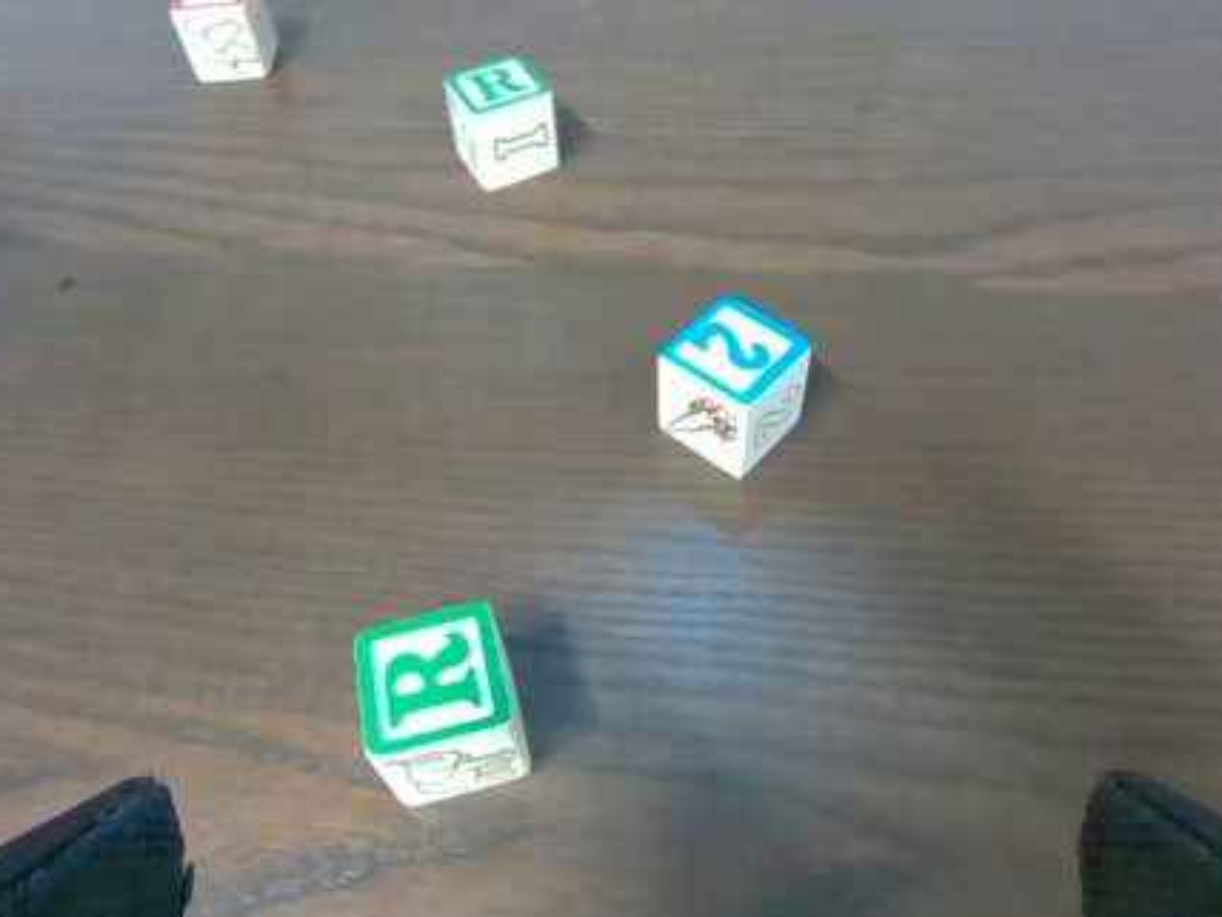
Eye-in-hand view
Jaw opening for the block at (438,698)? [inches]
1.2
